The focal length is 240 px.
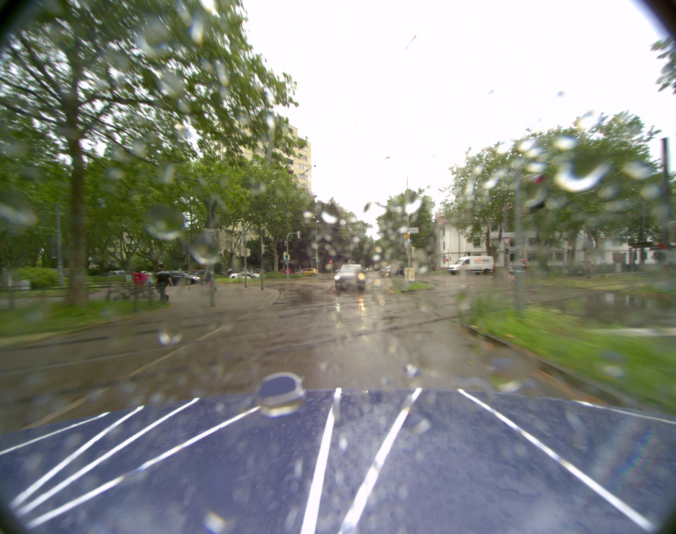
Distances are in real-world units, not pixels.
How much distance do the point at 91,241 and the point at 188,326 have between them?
226 feet

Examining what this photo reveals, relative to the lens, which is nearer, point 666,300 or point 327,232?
point 666,300

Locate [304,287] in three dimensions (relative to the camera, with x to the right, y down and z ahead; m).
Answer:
(-2.61, 1.32, 17.88)

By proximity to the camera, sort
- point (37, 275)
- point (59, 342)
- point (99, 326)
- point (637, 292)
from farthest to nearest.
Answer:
point (37, 275)
point (637, 292)
point (99, 326)
point (59, 342)

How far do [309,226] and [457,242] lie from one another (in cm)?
2985

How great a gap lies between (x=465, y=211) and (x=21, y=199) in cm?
4853

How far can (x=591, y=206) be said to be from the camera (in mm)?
21386

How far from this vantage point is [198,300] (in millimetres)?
12439

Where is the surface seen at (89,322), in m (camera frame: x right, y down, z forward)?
(-7.44, 1.57, 7.06)

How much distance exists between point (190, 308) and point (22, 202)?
77.9ft

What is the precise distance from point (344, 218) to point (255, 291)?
4248cm

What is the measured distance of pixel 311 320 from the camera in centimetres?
751

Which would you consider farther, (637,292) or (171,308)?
(637,292)

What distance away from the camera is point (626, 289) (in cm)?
1155

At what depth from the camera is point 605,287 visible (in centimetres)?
1262

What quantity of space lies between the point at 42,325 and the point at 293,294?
907 cm

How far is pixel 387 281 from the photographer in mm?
20262

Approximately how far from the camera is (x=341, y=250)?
54.2 m

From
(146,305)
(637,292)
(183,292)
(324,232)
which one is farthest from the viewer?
(324,232)

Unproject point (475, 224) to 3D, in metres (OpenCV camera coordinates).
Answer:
(22.02, -7.27, 38.38)

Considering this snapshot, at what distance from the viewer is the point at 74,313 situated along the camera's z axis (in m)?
7.70

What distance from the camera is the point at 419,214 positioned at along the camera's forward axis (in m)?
51.9

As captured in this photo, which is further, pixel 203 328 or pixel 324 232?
pixel 324 232
